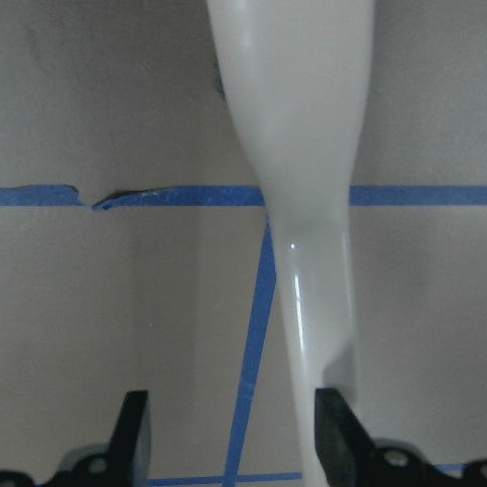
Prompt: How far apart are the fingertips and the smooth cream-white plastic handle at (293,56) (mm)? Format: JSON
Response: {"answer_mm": 114}

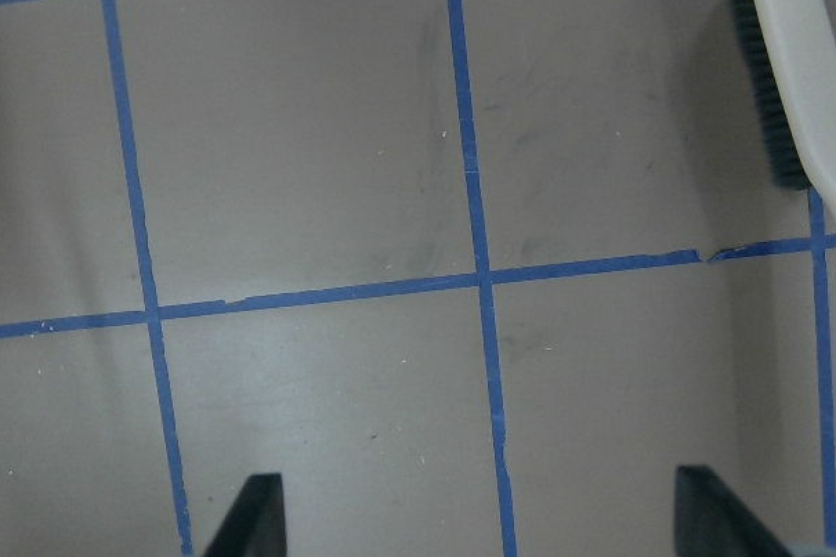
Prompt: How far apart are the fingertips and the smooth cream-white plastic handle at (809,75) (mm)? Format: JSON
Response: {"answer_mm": 368}

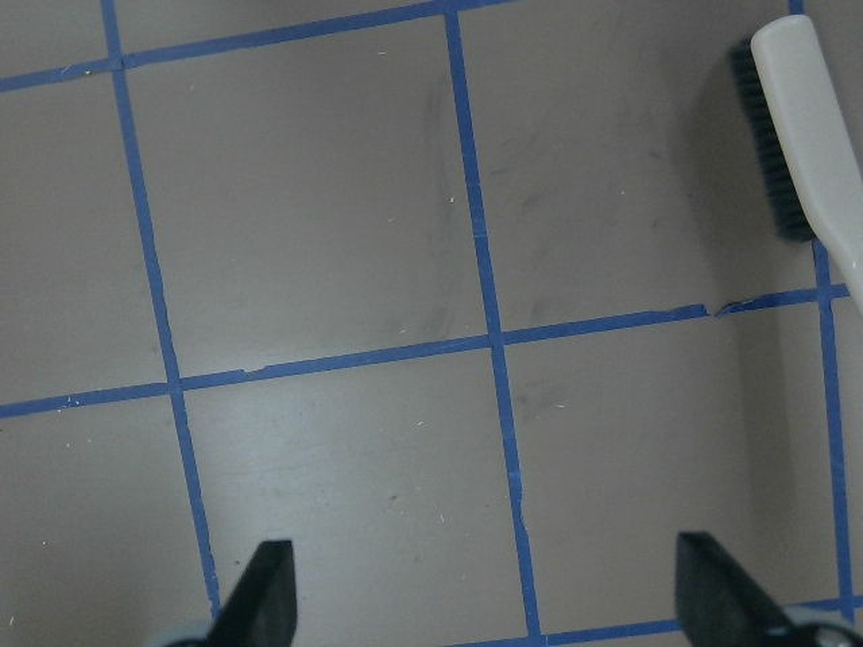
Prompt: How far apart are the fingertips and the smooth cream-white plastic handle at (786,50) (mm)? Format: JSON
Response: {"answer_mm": 383}

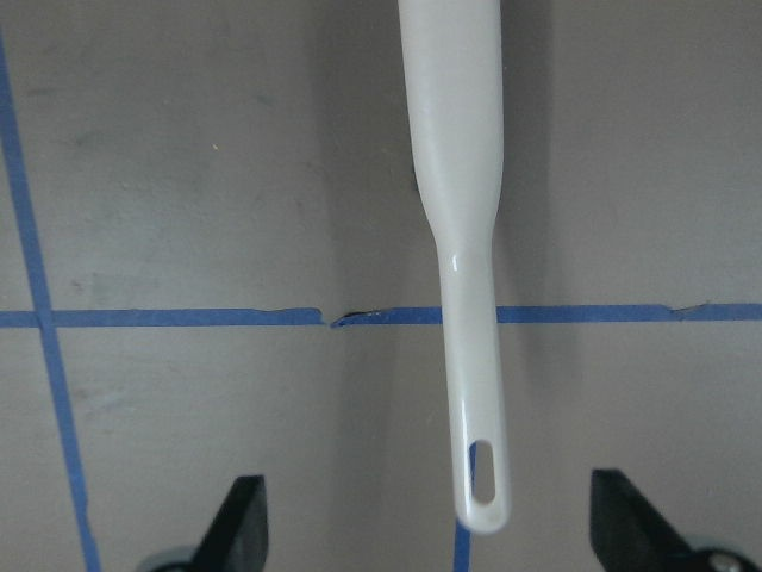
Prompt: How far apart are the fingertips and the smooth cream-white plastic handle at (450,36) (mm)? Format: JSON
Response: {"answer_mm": 170}

